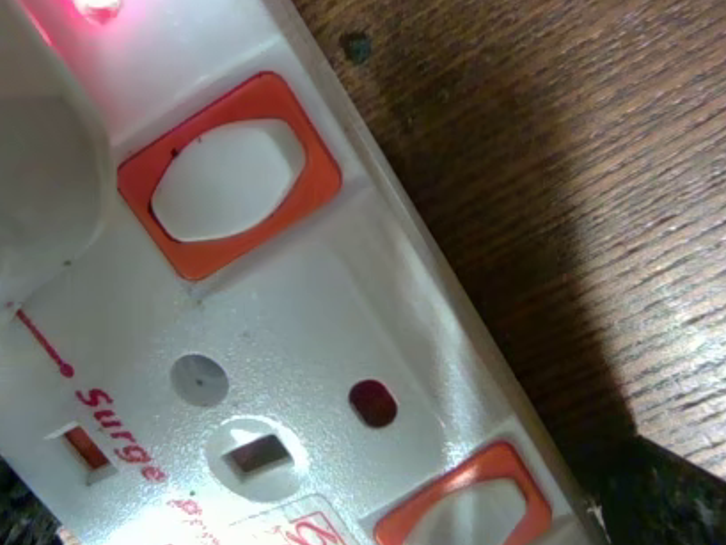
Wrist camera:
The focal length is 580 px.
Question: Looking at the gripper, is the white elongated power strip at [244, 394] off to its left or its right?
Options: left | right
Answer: left

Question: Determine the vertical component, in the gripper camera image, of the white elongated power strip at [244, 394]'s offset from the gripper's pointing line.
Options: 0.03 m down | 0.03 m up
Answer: 0.03 m up

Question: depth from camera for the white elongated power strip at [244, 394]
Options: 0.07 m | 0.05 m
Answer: 0.07 m

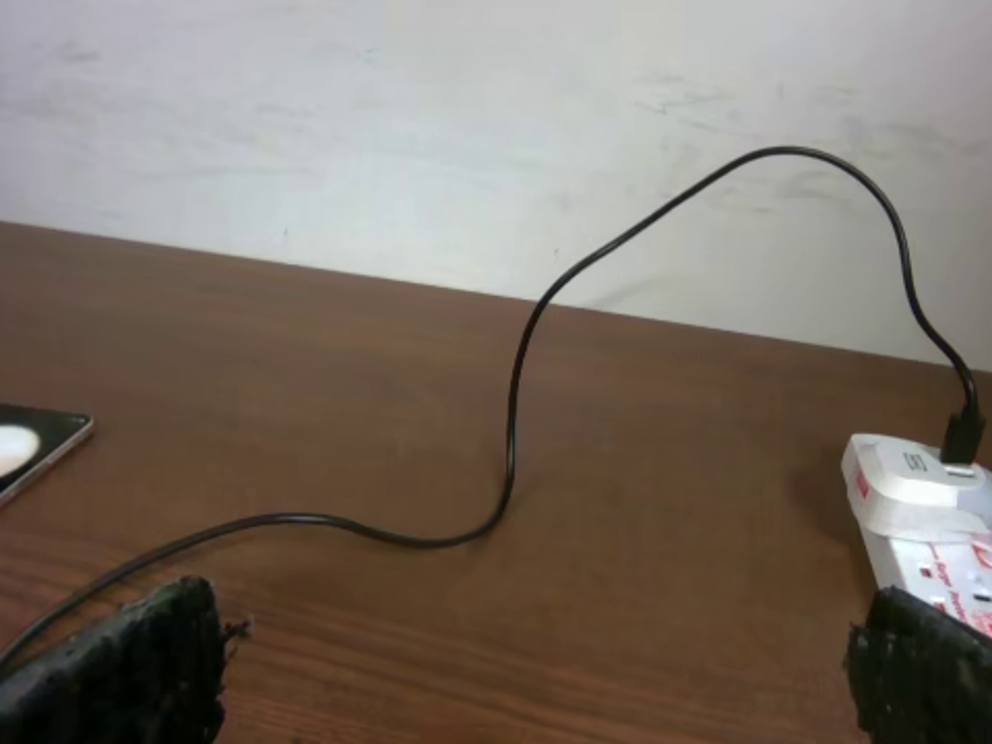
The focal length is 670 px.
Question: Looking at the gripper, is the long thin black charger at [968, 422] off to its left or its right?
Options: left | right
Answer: right

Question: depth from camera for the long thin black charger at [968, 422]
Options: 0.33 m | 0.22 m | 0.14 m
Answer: 0.33 m

